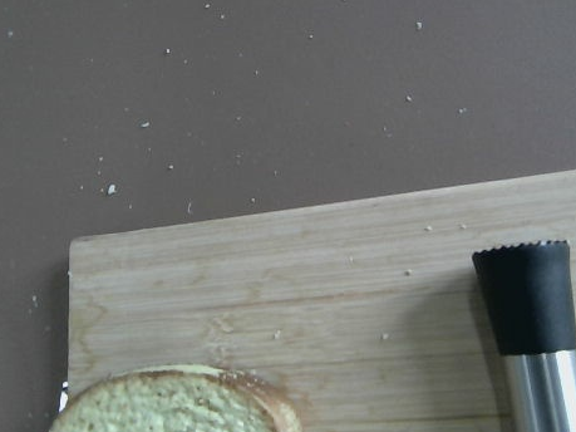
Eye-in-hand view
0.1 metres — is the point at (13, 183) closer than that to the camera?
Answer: no
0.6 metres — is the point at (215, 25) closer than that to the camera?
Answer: yes
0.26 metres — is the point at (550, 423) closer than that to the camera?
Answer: yes
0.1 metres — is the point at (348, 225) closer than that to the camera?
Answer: no
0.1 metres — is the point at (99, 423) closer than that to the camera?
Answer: no
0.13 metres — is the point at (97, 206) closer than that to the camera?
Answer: no
